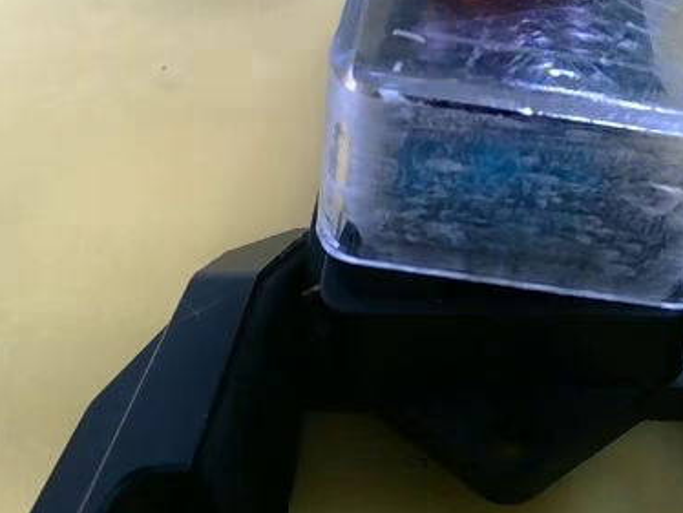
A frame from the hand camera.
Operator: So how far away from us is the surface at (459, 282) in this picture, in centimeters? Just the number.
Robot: 7.0
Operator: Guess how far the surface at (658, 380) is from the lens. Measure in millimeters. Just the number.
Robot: 72
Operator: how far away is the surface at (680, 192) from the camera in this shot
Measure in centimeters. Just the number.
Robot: 5.8
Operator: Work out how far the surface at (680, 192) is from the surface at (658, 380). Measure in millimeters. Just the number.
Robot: 23
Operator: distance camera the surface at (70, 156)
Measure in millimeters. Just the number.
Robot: 132
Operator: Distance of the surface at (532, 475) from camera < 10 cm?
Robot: yes
